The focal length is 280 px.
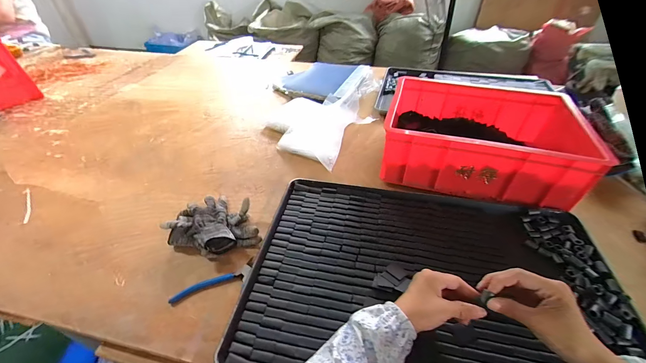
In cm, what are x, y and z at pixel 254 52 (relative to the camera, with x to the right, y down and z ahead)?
(-38.6, -73.0, 157.6)

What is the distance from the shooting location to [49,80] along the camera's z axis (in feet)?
3.85

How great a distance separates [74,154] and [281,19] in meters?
2.16

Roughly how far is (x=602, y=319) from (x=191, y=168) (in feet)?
2.82

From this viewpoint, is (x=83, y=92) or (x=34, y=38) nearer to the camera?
(x=83, y=92)

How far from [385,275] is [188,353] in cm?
32.4

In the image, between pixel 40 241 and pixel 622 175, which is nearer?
pixel 40 241

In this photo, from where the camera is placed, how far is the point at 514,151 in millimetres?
537

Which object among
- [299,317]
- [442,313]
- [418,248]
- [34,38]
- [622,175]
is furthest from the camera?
[34,38]

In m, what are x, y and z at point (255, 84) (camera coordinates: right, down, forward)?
(-0.276, -0.399, 1.146)

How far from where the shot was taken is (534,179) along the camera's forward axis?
0.57 m

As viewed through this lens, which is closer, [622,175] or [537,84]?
[622,175]

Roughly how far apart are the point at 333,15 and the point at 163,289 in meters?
2.59

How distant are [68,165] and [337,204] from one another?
2.417 ft

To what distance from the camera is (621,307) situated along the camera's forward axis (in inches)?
16.57

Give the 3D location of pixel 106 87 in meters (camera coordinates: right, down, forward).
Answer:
(-0.878, -0.380, 1.129)

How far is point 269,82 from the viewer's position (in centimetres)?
114.1

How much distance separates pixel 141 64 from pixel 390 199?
1385 mm

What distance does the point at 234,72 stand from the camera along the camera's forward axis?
50.04 inches

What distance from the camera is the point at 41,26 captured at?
6.134ft

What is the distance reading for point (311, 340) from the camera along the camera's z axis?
40.4 centimetres

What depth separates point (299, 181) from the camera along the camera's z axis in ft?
2.15

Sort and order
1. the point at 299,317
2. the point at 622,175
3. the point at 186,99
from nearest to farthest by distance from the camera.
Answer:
the point at 299,317, the point at 622,175, the point at 186,99
